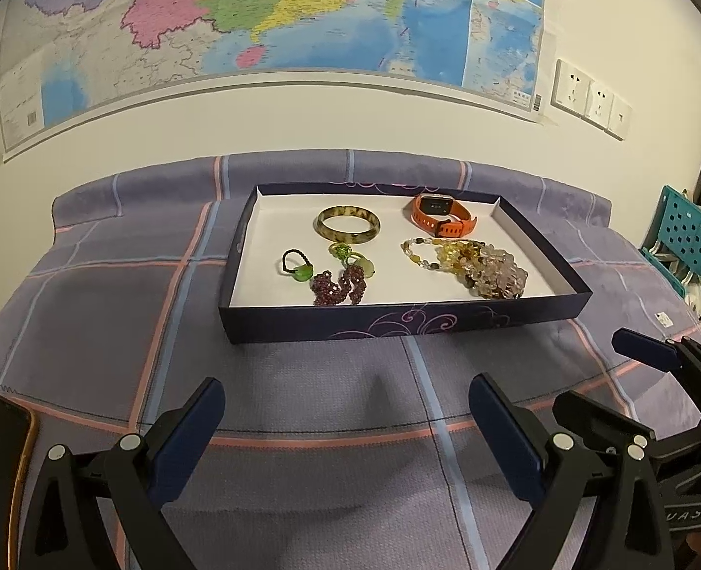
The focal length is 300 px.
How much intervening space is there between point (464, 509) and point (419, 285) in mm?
169

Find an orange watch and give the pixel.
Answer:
(442, 216)

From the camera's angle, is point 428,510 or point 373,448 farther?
point 373,448

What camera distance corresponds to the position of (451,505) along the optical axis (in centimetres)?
11.4

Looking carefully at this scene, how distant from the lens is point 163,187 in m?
0.334

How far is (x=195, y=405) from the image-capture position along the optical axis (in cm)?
8.3

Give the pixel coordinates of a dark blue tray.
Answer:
[408,322]

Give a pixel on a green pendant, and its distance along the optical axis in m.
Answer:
[366, 266], 0.238 m

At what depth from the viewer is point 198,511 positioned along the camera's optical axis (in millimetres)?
99

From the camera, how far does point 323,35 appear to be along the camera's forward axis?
273 millimetres

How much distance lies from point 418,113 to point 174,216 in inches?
13.31

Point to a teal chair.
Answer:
(688, 231)

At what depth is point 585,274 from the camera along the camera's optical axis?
284mm

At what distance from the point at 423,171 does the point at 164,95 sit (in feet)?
1.220

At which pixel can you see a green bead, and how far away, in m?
[303,272], 0.229 m

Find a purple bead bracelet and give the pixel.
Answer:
[339, 287]

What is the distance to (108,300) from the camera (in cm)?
19.0

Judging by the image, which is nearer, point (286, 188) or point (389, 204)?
point (286, 188)

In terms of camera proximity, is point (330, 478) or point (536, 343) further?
point (536, 343)

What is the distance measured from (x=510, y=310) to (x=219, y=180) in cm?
35.8

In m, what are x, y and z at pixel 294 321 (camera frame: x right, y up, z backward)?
(-0.033, -0.022, -0.174)

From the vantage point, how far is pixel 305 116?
34.3cm

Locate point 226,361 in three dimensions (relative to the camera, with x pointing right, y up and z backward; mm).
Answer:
(-76, -46, -170)
